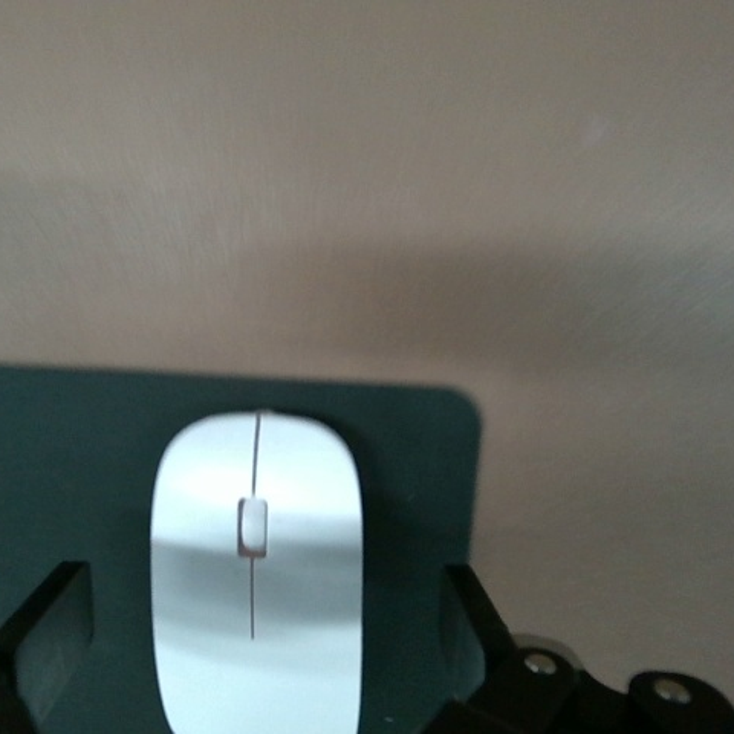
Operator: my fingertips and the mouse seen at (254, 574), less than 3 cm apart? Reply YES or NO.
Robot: YES
